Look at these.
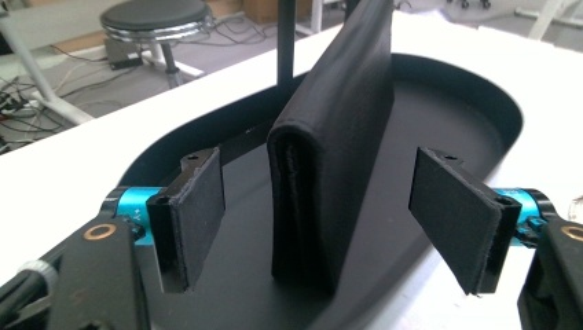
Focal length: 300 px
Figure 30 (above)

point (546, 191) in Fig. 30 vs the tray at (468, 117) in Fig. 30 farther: The tray at (468, 117) in Fig. 30
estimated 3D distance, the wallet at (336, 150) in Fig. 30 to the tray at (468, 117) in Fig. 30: 20 centimeters
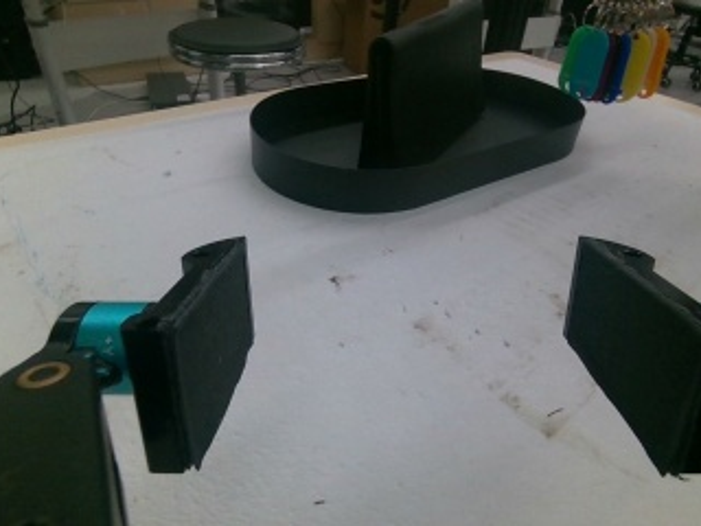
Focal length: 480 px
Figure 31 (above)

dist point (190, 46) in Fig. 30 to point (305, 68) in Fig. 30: 203 centimeters
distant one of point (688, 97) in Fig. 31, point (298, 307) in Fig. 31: Point (688, 97) in Fig. 31
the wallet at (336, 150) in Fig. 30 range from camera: 11 centimeters
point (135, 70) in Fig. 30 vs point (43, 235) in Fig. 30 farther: Point (135, 70) in Fig. 30
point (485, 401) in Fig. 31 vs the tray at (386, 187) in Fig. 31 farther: The tray at (386, 187) in Fig. 31
